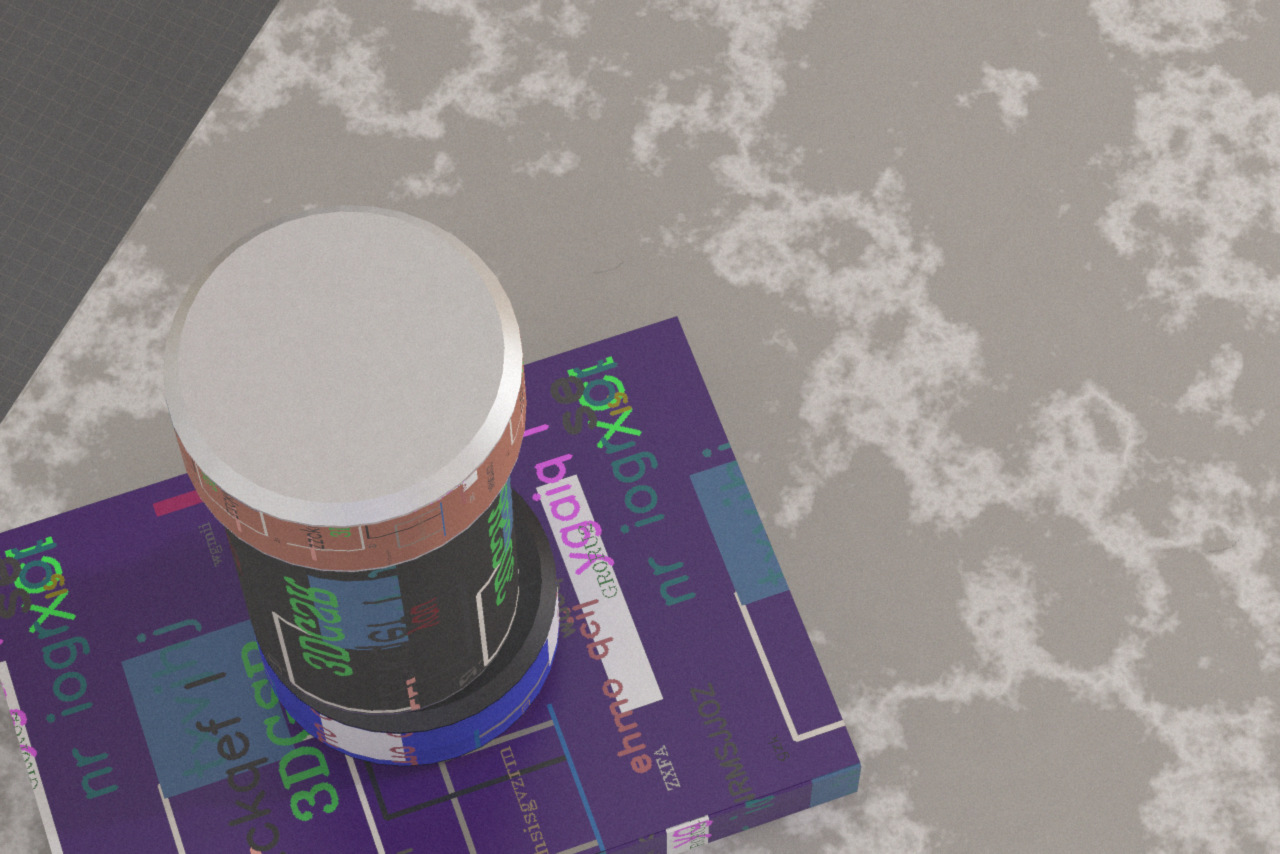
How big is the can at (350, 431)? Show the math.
True span ~ 8.8 cm
Opposite edges: (322, 207), (368, 569)
Apparent span = sqrt((368 - 322)**2 + (569 - 207)**2) = 365 px
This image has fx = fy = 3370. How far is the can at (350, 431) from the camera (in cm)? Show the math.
Depth = focal length * true span / apparent span = 3370 * 8.8 / 365 = 81.2 cm
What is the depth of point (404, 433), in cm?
78.4
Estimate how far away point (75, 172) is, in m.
1.792
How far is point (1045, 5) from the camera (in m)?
1.073
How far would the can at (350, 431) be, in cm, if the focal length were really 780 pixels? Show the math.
Depth = focal length * true span / apparent span = 780 * 8.8 / 365 = 18.8 cm
